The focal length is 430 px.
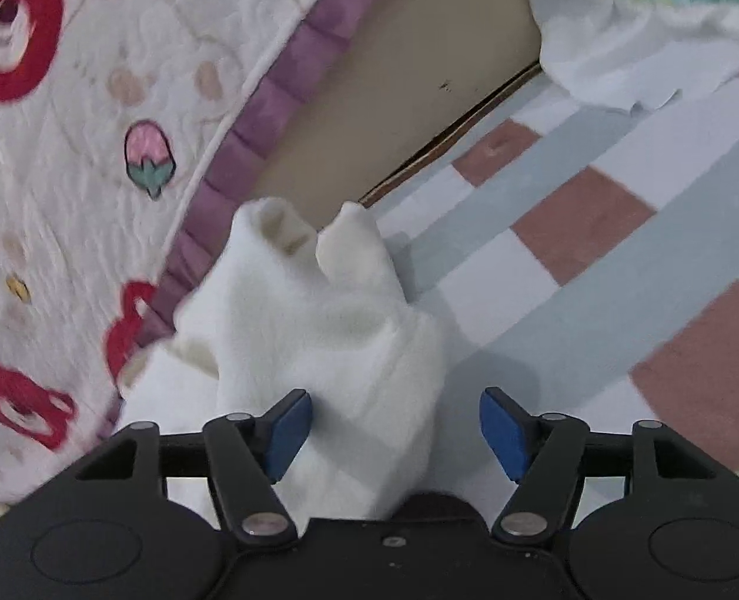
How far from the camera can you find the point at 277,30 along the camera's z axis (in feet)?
1.014

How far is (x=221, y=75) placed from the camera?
0.334m

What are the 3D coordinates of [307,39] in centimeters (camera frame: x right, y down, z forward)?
(-5.5, -21.7, 31.3)

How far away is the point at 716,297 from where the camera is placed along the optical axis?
125mm

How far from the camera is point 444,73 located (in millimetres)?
366

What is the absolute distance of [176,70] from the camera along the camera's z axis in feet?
1.081

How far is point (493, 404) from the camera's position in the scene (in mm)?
110

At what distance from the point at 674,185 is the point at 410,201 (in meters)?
0.214

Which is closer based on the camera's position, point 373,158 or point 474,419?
point 474,419

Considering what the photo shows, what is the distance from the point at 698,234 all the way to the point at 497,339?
10.7 cm

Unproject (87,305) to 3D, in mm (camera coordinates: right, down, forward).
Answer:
(-363, 8, 471)

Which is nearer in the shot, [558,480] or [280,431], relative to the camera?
[558,480]

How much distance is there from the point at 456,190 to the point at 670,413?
0.224 meters

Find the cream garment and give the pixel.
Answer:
[313,326]

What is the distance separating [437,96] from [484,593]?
1.355 feet

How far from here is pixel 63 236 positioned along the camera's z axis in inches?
16.34

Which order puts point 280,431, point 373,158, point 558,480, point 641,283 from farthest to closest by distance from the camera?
point 373,158 > point 641,283 > point 280,431 > point 558,480

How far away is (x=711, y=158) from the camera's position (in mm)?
153
